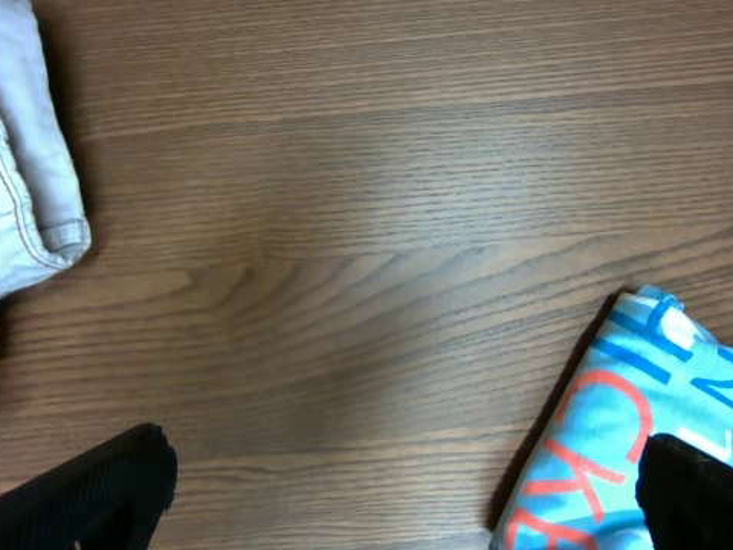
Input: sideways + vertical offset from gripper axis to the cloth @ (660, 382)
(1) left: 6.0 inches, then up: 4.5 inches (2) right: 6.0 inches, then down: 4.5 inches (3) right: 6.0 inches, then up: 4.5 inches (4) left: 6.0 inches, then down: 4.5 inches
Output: 2
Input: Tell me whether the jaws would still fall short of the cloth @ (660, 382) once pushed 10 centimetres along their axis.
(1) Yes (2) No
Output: 1
